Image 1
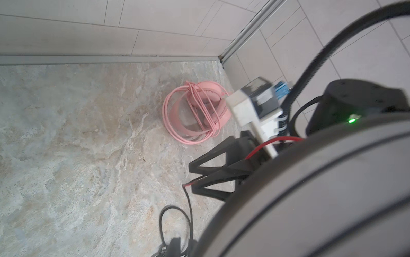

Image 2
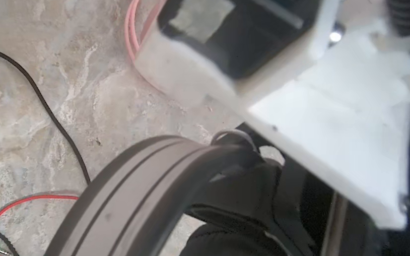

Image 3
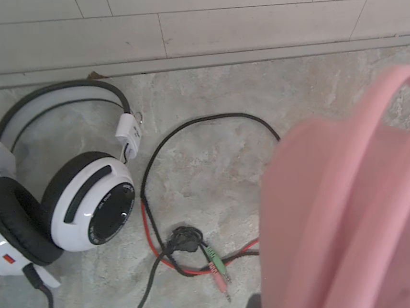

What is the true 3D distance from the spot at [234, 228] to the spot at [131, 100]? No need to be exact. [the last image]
23 cm.
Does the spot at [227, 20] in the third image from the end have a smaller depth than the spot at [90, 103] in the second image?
Nope.
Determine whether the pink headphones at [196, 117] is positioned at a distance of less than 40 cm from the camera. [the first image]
Nope.
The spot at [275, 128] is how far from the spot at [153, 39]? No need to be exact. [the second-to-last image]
4 cm.
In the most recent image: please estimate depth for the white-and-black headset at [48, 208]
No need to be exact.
35 cm.
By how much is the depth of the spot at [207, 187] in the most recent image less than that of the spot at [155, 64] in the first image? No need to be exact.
13 cm.
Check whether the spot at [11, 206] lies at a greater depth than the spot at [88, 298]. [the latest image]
Nope.
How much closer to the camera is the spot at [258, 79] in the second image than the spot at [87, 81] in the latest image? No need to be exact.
37 cm.
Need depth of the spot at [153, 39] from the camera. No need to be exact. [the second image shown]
9 cm.
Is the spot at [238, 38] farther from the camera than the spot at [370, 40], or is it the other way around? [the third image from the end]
The spot at [238, 38].
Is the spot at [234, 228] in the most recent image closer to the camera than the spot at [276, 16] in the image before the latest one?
Nope.
